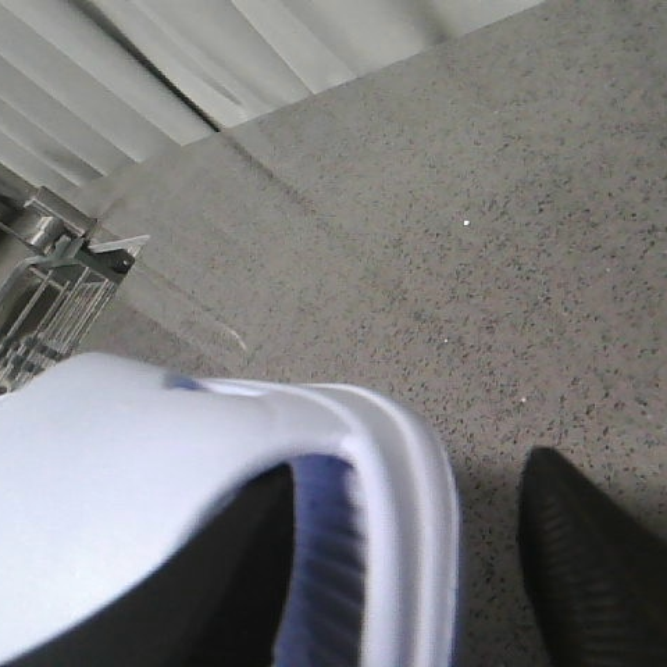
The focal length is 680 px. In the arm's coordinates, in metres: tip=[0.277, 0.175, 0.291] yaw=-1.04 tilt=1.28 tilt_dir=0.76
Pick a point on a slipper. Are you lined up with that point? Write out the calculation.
Slipper: pixel (139, 473)
Going straight down, the gripper lands at: (412, 503)
Offset right in the image ≈ -0.033 m
Offset up in the image ≈ 0.004 m
Image right, in the arm's axes = (cos(yaw), sin(yaw)) = (cos(-1.04), sin(-1.04)) = (0.506, -0.862)
Image up, in the arm's axes = (-sin(yaw), cos(yaw)) = (0.862, 0.506)
Move = offset right * image right + offset up * image up = -0.033 * (0.506, -0.862) + 0.004 * (0.862, 0.506) = (-0.013, 0.030) m
Goal = tip + move = (0.277, 0.175) + (-0.013, 0.030) = (0.264, 0.205) m
Distance to move = sqrt((-0.013)^2 + 0.030^2) = 0.033 m
Lined up (within 0.02 m)? 0.033 >= 0.02, so no
